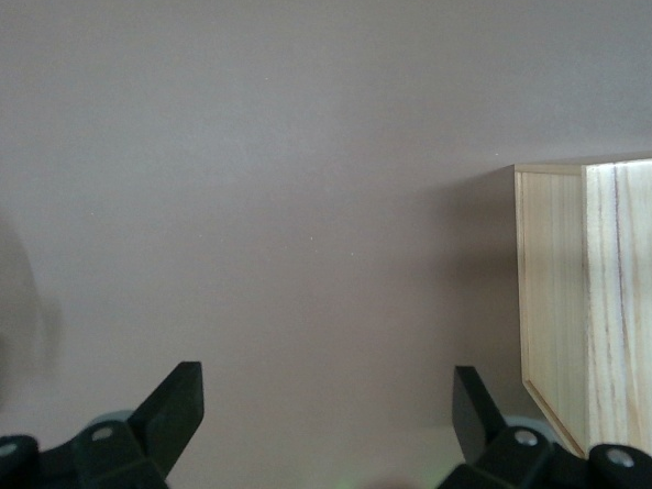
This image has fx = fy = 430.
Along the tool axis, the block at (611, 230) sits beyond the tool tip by 0.264 meters.
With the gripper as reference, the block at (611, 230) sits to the right.
